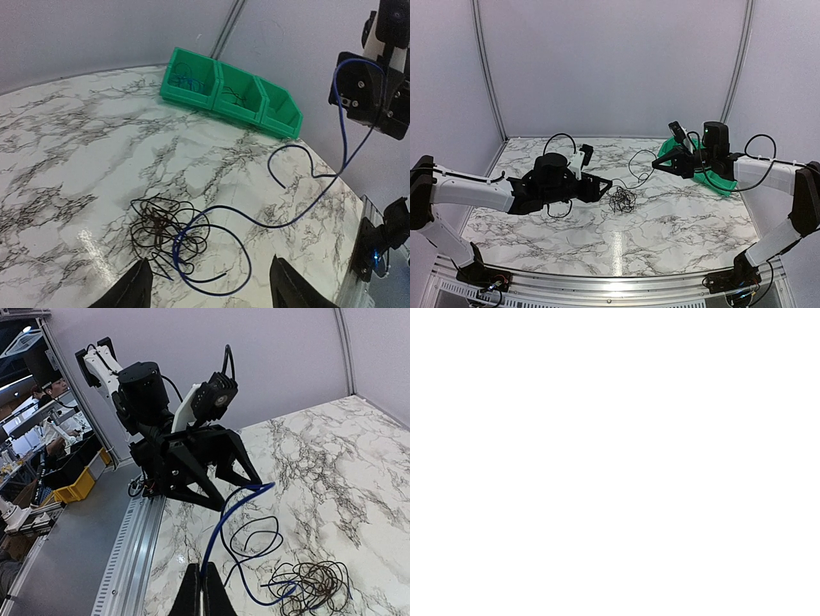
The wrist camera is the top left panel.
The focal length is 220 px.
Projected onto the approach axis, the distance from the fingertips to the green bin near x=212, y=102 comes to 16.2 inches.
